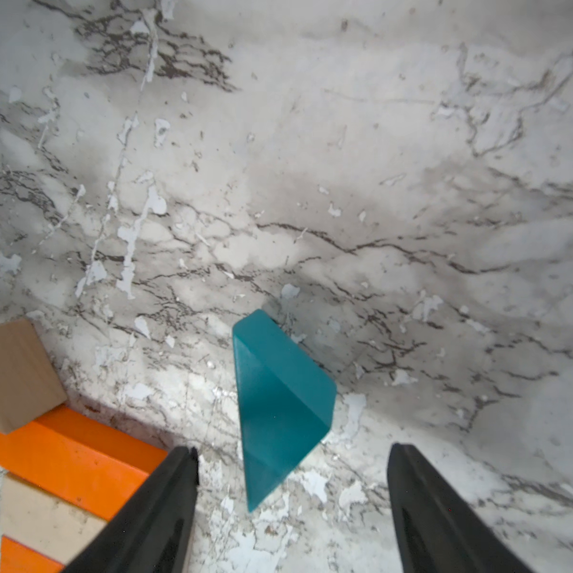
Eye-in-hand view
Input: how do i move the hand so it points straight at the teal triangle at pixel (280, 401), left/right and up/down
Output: Shift 0.1in left and 0.8in up.
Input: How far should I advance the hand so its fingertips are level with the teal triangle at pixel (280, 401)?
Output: Around 0.2in to go.
